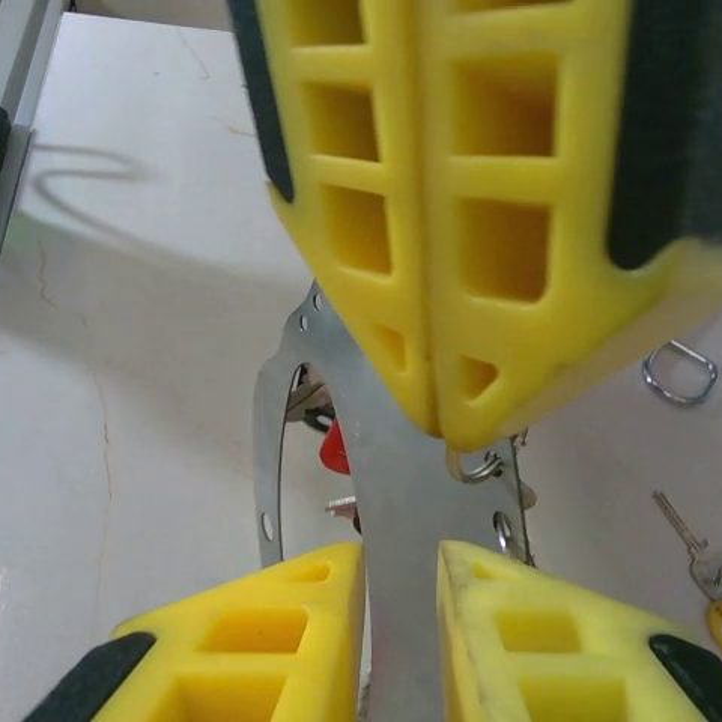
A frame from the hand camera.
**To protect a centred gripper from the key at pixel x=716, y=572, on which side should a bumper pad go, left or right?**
right

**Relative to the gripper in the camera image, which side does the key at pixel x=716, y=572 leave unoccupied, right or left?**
left

